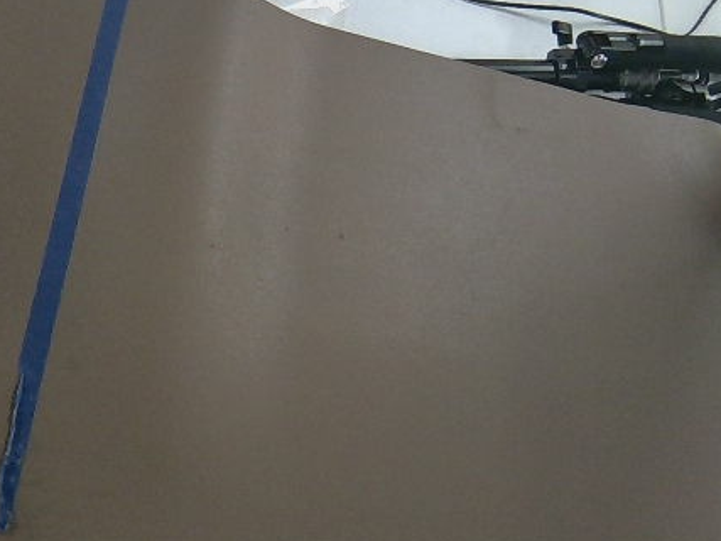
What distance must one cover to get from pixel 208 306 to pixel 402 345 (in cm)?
9.0

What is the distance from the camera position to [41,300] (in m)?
0.313

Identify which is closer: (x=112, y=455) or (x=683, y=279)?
(x=112, y=455)

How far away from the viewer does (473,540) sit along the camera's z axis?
1.116ft

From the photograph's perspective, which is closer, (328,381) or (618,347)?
(328,381)

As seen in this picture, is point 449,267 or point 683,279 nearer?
point 449,267

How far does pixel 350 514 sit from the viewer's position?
0.326 m

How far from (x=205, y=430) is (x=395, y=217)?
136 mm

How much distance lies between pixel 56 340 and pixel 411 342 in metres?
0.153

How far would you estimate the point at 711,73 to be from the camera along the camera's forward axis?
22.52 inches

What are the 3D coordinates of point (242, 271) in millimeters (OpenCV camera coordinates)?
(-52, 0, 345)

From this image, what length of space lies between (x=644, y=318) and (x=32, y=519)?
0.981ft

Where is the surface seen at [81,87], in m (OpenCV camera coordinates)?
(-0.126, -0.083, 0.349)

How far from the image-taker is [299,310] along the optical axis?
0.348 meters

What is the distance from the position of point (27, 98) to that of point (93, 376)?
0.128 metres

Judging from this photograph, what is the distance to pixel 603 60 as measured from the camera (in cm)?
52.8

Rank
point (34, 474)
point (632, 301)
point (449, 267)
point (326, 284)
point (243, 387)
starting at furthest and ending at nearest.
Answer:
point (632, 301), point (449, 267), point (326, 284), point (243, 387), point (34, 474)

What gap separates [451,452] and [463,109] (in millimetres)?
178

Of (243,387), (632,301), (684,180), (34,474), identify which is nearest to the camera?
(34,474)

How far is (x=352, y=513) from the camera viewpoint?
32.6cm

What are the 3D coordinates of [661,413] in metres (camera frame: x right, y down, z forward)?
(0.147, 0.070, 0.393)

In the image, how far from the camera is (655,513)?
373 mm

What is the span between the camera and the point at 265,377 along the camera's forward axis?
33.3 cm
